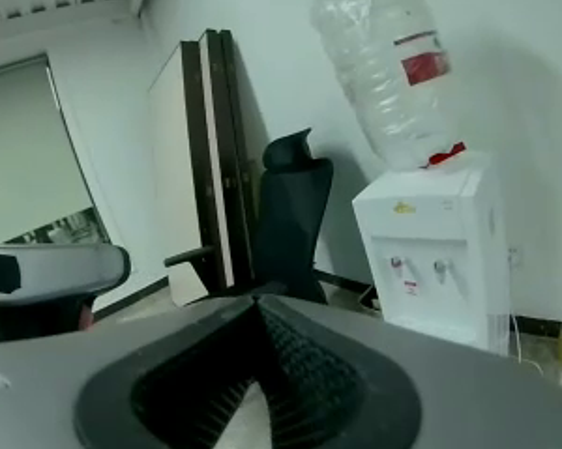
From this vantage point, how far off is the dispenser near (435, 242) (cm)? In camera coordinates, the dispenser near (435, 242) has a depth of 59.0 cm.
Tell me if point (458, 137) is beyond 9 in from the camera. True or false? True.
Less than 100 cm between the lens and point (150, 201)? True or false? False.
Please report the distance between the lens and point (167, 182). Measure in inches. Point (167, 182) sits 69.4 in from the camera.
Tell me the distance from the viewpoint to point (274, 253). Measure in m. In this image, the depth of point (274, 253) is roughly 1.219 m.
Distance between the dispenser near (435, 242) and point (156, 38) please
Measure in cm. Measured point to point, the dispenser near (435, 242) and point (156, 38) are 265.9 cm apart.
